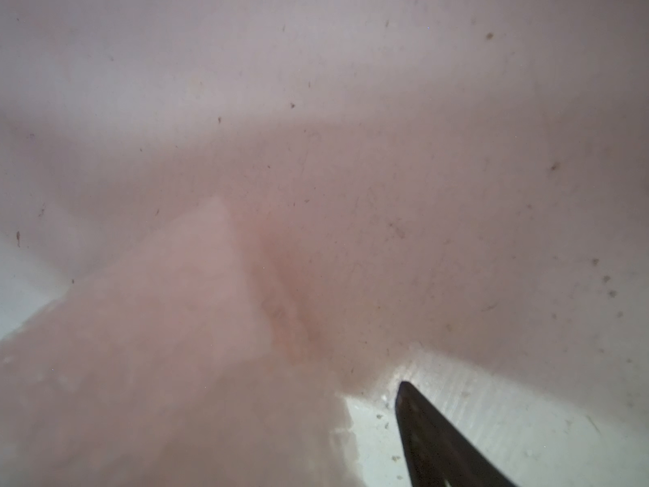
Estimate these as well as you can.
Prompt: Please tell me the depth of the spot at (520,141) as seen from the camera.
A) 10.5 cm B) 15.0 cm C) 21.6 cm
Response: A

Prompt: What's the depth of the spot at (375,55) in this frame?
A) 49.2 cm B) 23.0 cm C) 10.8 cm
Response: C

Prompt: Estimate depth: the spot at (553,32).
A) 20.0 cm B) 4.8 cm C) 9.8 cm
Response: C

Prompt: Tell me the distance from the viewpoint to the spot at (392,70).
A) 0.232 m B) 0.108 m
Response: B

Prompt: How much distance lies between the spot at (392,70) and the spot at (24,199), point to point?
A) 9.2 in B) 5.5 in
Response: A

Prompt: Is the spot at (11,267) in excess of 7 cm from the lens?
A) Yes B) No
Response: A

